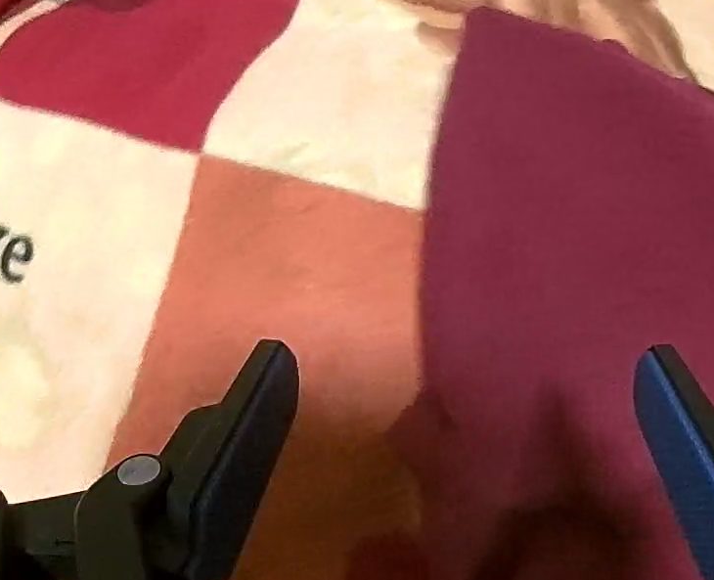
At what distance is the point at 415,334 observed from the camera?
0.186 meters

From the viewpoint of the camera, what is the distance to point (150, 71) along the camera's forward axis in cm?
21.9

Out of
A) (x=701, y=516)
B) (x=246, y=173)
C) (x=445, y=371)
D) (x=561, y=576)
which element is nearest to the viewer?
(x=701, y=516)

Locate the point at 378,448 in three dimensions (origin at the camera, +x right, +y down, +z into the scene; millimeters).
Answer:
(5, 48, 178)

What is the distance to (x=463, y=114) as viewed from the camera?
0.643 feet

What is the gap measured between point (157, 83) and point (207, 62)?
0.075ft

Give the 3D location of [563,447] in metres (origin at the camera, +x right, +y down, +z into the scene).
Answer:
(0.056, 0.046, 0.159)

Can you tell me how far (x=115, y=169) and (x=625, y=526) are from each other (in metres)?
0.200

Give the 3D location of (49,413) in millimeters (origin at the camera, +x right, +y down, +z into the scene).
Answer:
(-98, 41, 170)

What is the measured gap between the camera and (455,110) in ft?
0.647

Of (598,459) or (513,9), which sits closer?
(598,459)

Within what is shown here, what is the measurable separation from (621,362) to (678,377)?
7.4 centimetres

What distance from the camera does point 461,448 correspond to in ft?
0.555

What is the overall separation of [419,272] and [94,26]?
7.32 inches

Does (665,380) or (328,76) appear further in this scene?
(328,76)

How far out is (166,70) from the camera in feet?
0.723

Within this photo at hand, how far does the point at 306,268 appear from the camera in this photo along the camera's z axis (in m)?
0.191

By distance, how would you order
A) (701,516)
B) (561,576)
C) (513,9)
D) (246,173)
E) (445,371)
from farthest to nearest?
1. (513,9)
2. (246,173)
3. (445,371)
4. (561,576)
5. (701,516)

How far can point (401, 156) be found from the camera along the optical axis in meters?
0.199

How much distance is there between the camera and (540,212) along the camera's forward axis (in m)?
0.181

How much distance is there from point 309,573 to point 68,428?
0.083 meters

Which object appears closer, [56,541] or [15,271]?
[56,541]

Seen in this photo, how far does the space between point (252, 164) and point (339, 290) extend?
0.172 ft
